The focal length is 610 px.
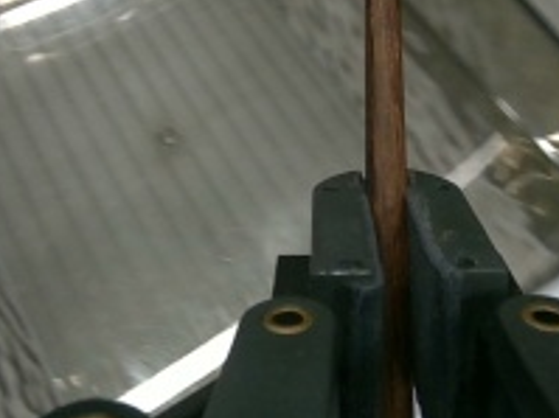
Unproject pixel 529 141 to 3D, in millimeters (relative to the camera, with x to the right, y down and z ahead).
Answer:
(69, -19, 162)

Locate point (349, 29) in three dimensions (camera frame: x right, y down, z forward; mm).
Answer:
(26, -67, 222)

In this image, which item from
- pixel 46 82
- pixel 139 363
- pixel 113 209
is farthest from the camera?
pixel 46 82

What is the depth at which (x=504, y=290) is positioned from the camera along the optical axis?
2.93 inches

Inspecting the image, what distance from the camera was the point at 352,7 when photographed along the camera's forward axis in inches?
8.32

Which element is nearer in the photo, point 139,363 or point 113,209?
point 139,363

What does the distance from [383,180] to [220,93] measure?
0.166m

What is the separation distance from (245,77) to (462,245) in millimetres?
194

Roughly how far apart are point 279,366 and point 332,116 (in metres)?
0.197

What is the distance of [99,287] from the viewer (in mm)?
223

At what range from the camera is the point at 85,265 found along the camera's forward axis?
0.227m

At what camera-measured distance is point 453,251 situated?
0.078m

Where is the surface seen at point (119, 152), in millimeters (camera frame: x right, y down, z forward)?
(-62, -22, 246)

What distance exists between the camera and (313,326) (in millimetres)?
70

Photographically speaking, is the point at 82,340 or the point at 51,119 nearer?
the point at 82,340

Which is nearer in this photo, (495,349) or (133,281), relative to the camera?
(495,349)

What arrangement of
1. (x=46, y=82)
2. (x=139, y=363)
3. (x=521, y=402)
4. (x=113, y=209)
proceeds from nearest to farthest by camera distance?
(x=521, y=402), (x=139, y=363), (x=113, y=209), (x=46, y=82)

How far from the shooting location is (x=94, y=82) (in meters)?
0.261

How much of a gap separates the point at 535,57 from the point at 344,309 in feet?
0.476

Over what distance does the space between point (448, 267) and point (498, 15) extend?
0.148 metres

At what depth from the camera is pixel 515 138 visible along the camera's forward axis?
16.6 centimetres

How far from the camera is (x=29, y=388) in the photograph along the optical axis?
18.9 cm

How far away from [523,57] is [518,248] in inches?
2.46
